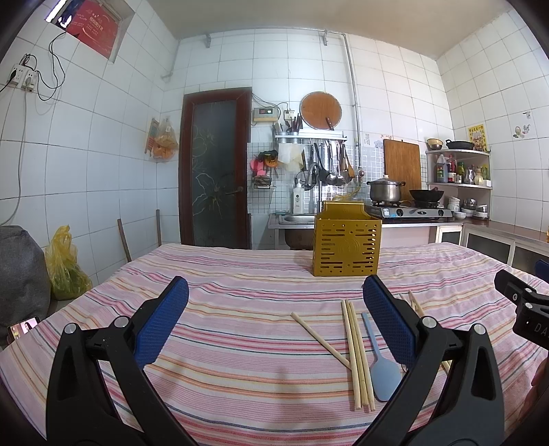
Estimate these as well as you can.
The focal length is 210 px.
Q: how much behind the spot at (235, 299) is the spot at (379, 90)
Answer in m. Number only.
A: 1.27
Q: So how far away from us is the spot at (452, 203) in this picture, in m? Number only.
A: 1.55
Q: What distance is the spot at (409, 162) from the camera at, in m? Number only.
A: 1.67
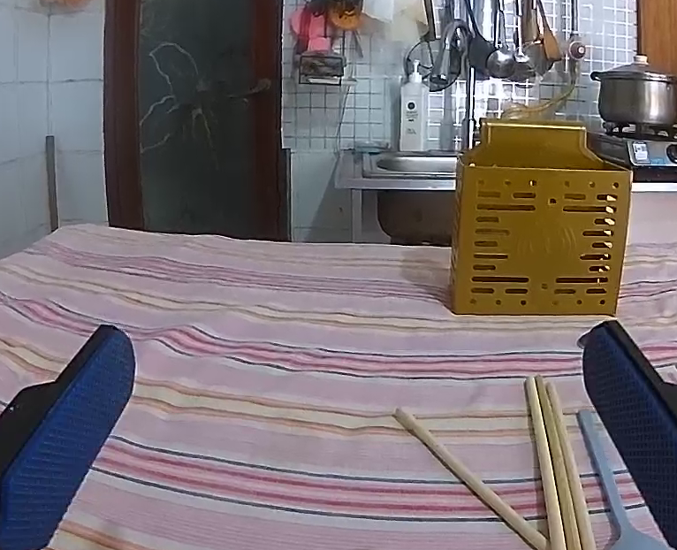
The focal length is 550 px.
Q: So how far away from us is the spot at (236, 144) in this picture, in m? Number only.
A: 1.73
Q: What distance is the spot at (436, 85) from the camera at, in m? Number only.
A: 1.56
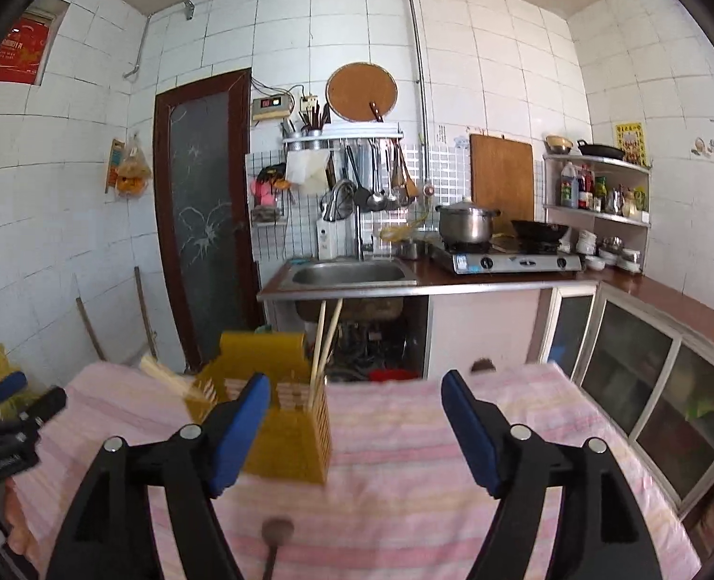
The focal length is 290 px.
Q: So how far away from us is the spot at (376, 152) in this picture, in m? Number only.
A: 1.35
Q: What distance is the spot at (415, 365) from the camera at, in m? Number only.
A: 1.25
